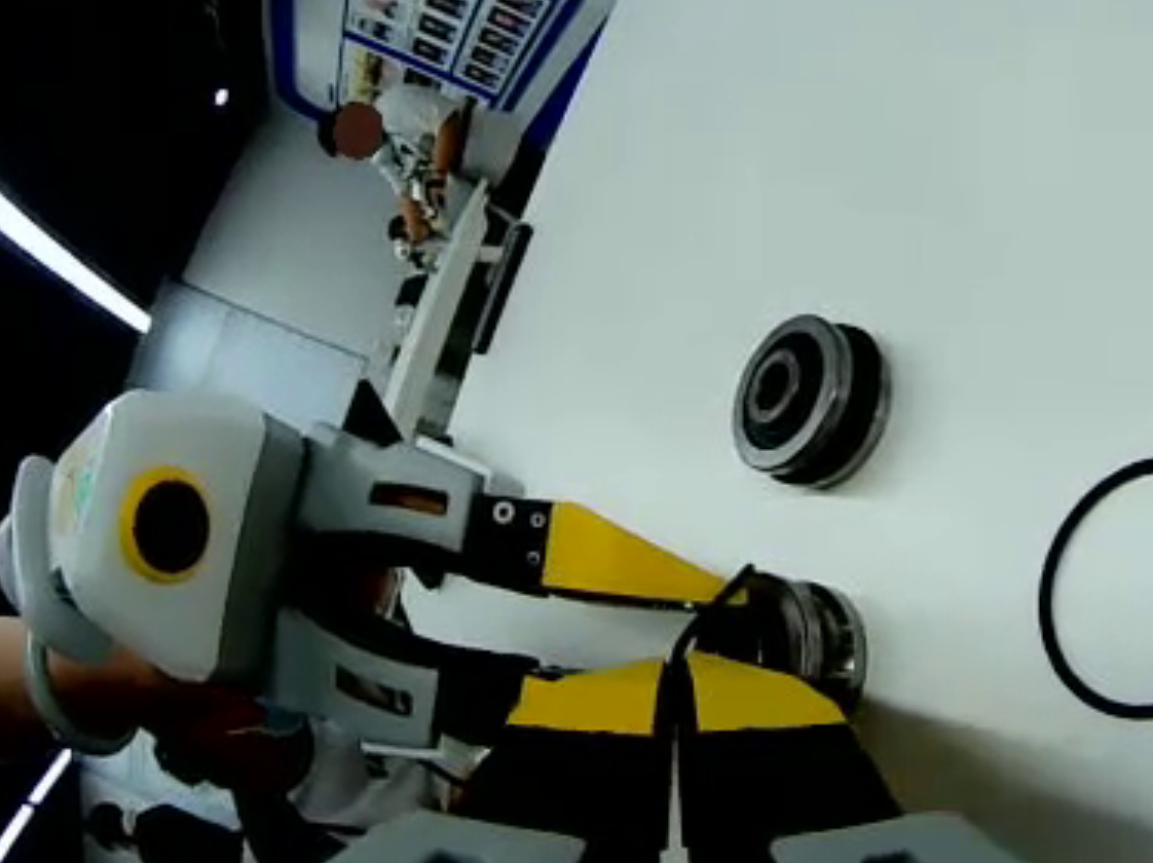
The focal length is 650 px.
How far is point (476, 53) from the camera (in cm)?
308.7
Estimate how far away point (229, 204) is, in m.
3.75
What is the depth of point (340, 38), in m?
3.09
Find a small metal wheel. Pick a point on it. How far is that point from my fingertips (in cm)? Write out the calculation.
Where the fingertips would meet: pixel (694, 650), depth ≈ 12.5 cm
Small metal wheel: pixel (809, 408), depth ≈ 14.9 cm
Ahead = object depth − fingertip depth = 14.9 − 12.5 = 2.4 cm
Right of the fingertips ≈ 2.7 cm
Down from the fingertips ≈ -4.9 cm
Total distance = √(ahead² + right² + down²) = √(2.4² + 2.7² + (-4.9)²) = 6.1 cm
